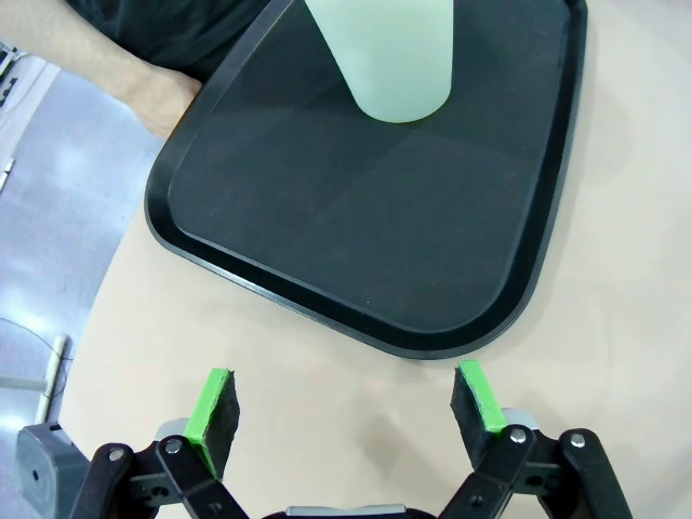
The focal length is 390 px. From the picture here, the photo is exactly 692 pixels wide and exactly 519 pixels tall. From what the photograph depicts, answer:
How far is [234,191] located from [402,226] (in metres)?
0.113

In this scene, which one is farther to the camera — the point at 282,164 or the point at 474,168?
the point at 282,164

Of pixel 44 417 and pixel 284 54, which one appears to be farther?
pixel 44 417

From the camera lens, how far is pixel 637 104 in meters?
0.198

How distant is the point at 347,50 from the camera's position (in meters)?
0.179

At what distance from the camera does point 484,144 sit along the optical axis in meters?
0.213

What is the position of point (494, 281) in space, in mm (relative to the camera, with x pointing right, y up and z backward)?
(77, -8, -191)

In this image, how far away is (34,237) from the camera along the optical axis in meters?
1.598

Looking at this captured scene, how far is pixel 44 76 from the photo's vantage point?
2153mm

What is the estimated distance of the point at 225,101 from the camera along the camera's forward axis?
273mm

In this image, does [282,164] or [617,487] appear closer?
[617,487]

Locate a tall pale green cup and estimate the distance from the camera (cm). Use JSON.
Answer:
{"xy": [384, 55], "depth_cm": 17.5}

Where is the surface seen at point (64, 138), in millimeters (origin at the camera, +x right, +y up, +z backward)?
(-1619, 731, -1757)

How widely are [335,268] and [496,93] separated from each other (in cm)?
15.2

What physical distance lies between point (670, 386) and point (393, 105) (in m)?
0.227

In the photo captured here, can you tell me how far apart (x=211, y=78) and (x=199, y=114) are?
0.109 feet

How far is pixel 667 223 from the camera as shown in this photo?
17.5cm

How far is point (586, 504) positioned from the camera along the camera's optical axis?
2.53 inches
